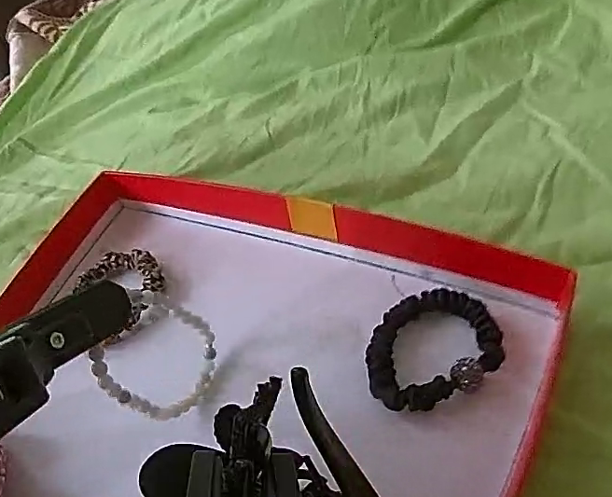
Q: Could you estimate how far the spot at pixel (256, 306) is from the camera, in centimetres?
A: about 26.2 cm
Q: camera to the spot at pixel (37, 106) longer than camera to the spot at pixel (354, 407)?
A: yes
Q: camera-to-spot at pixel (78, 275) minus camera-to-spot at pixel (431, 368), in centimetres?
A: about 8.3 cm
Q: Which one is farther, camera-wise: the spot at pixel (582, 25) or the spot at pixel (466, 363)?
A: the spot at pixel (582, 25)
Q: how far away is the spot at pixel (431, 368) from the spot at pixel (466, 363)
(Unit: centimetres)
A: about 1.6 cm
